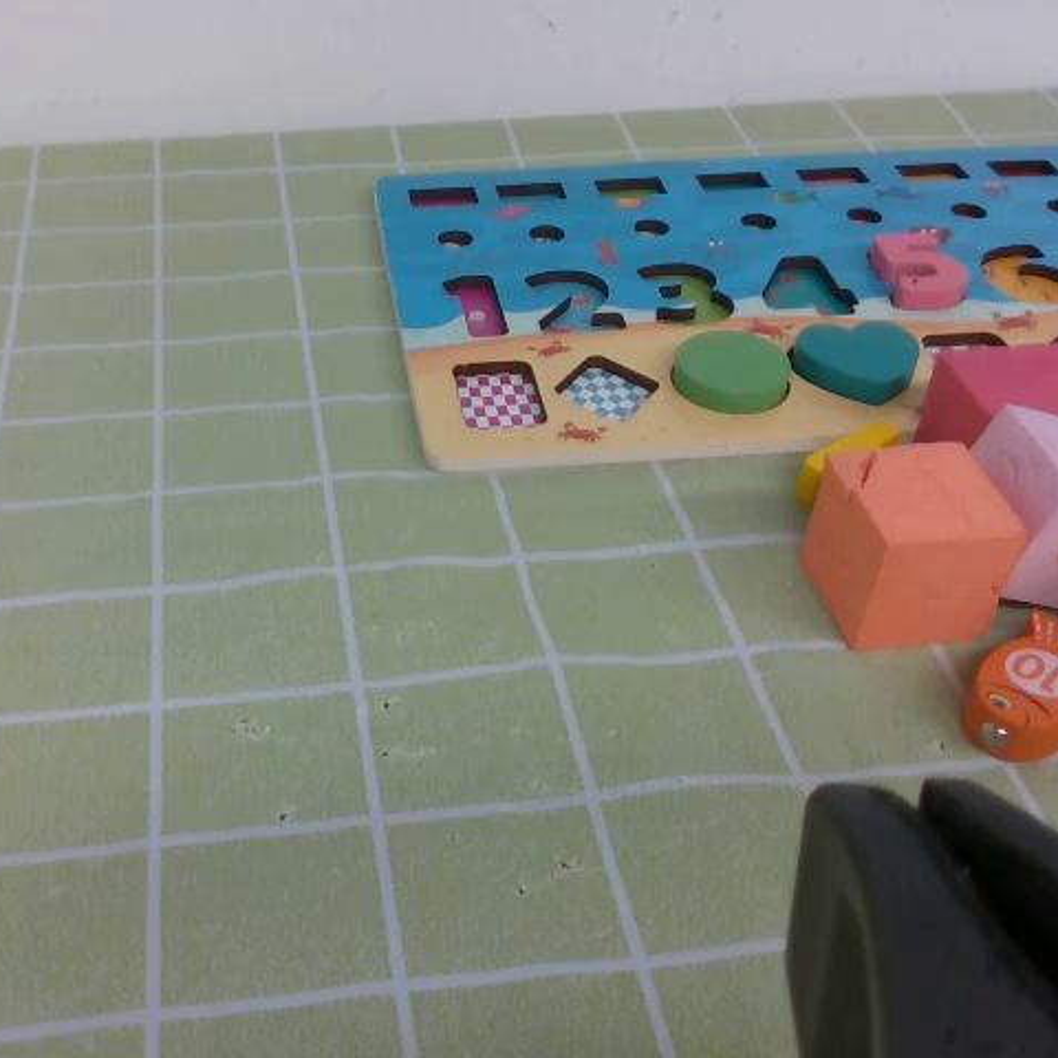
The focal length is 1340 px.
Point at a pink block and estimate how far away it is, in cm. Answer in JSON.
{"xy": [1034, 452], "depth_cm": 32.2}
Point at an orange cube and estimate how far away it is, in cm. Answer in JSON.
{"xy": [911, 549], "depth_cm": 30.4}
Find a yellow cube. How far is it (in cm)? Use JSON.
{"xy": [810, 483], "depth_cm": 36.1}
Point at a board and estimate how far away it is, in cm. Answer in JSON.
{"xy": [554, 287], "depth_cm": 45.0}
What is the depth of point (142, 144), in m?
0.542
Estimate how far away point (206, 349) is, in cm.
42.4
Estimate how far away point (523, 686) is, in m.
0.312
